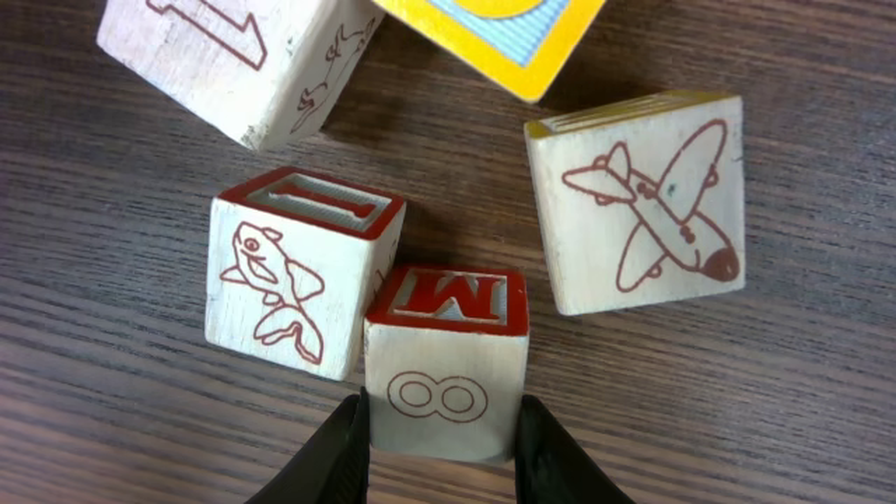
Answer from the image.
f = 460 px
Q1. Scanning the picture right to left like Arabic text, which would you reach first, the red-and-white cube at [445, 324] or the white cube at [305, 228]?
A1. the red-and-white cube

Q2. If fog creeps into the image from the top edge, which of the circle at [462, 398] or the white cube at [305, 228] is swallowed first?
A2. the white cube

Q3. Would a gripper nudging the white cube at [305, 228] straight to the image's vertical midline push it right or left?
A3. right

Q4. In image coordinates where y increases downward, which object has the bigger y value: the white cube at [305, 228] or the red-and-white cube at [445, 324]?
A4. the red-and-white cube

